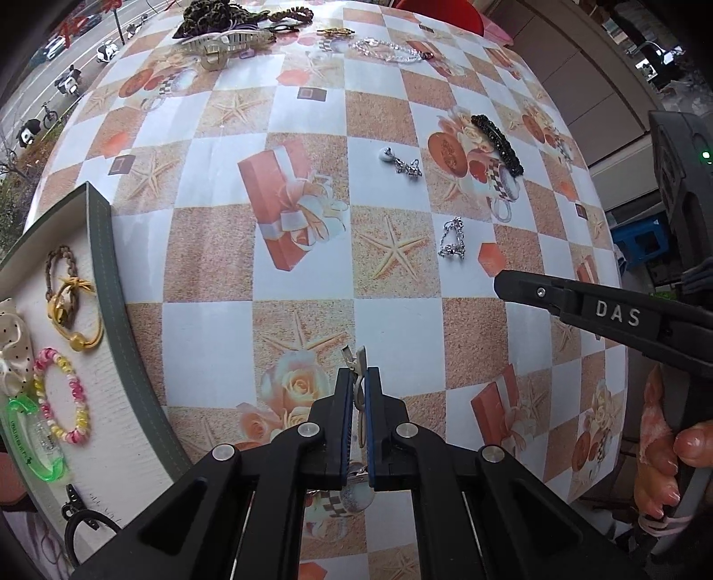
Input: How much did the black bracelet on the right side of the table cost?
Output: Can't tell from the photo.
Input: How much farther from the viewer is point (457, 81) than point (387, 292)?
Output: roughly 2.5 inches
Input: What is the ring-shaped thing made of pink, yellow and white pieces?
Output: It looks like a beaded bracelet.
Input: Relative to the camera, is point (423, 233) nearer than the worktop at (209, 330)?
Output: no
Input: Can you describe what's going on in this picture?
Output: A black gripper is held over a table with a checked, seashell-and-gift patterned cover, where bracelets and other small accessories are spread out and some more sit in a box on the left.
Input: depth from camera for point (151, 246)
Output: roughly 5.7 inches
